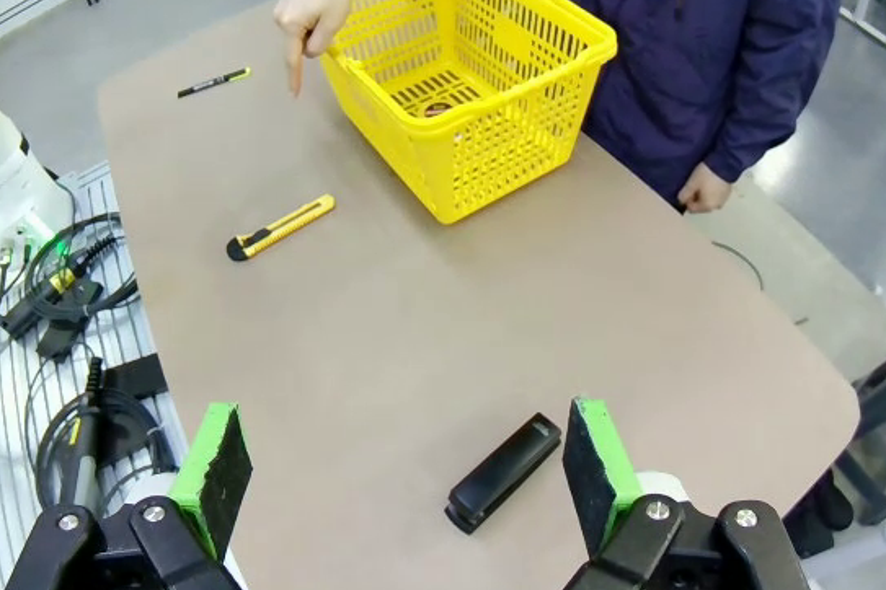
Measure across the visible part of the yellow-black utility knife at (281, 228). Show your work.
True size ≈ 14.5 cm
Edge pixels: (227, 254), (335, 204)
Size in the image = sqrt((335 - 227)^2 + (254 - 204)^2) = 119 px
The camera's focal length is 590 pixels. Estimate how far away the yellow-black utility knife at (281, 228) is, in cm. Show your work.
Distance from the camera = focal length * true size / size in the image = 590 * 14.5 / 119 = 71.9 cm
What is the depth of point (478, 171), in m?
0.615
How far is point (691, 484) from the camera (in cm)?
45.4
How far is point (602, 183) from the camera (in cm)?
69.2
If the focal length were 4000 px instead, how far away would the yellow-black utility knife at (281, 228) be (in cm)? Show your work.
Distance from the camera = focal length * true size / size in the image = 4000 * 14.5 / 119 = 487.4 cm
